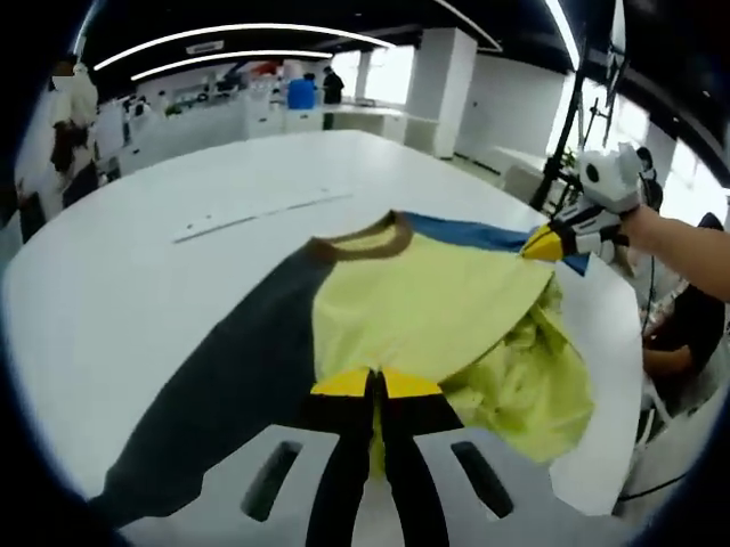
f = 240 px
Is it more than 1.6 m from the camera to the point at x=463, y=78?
Yes
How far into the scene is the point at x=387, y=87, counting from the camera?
4.05 m
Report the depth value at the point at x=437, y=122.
3.05 m
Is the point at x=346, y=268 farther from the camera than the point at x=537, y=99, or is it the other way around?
The point at x=537, y=99
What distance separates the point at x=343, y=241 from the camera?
0.28 m
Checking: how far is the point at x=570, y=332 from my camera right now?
0.21 m
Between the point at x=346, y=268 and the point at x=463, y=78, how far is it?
4.38 m
